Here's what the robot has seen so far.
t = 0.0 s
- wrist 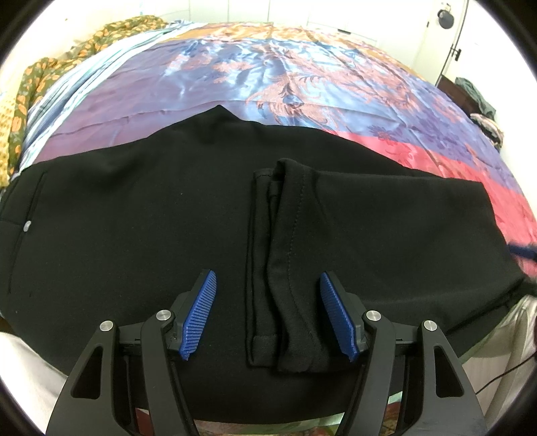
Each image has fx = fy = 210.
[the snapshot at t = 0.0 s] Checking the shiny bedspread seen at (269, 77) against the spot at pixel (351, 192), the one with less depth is the spot at pixel (351, 192).
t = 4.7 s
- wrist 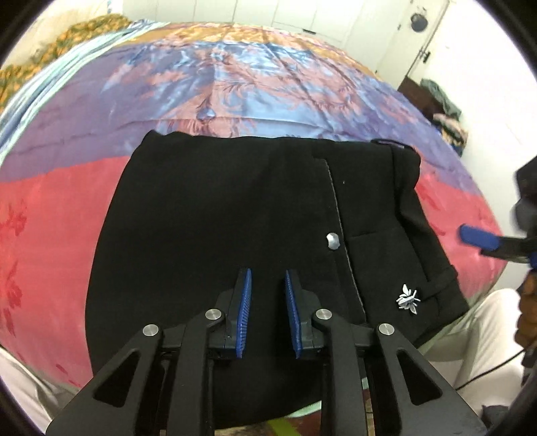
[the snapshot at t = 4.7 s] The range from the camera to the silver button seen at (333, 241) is 165 mm.
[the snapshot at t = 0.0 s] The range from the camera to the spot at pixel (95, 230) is 118 mm.
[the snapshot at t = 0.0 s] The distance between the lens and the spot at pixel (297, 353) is 88 mm.
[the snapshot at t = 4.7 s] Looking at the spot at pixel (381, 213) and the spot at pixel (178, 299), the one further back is the spot at pixel (381, 213).
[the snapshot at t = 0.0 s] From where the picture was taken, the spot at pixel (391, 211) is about 146 mm away.
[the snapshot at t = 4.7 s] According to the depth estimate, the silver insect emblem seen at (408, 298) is 142 mm from the camera.
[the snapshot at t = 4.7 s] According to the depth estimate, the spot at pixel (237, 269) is 143 mm from the camera.
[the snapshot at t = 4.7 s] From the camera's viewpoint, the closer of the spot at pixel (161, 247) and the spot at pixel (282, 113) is the spot at pixel (161, 247).
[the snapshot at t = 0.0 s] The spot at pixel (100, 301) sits 95 mm from the camera.
